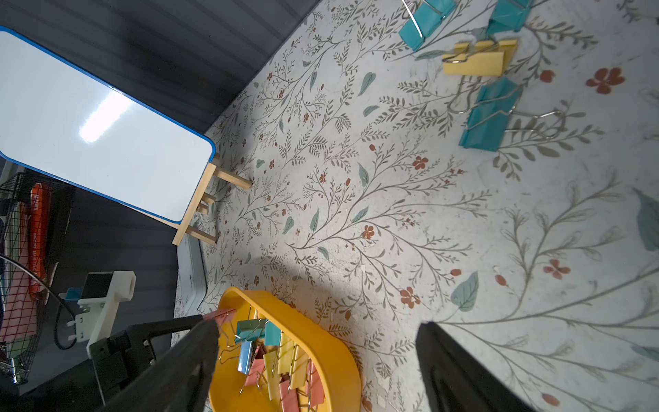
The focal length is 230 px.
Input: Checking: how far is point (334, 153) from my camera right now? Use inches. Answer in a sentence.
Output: The z-distance from the camera to point (334, 153) is 12.9 in.
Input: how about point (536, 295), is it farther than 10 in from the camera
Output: no
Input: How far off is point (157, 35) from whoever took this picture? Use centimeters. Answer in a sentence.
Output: In camera coordinates, point (157, 35) has a depth of 48.5 cm.
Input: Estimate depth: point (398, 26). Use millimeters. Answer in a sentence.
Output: The camera is separated from point (398, 26) by 284 mm.
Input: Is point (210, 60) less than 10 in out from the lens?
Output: no
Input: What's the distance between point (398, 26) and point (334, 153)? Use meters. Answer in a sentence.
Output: From point (398, 26) to point (334, 153) it is 0.163 m.
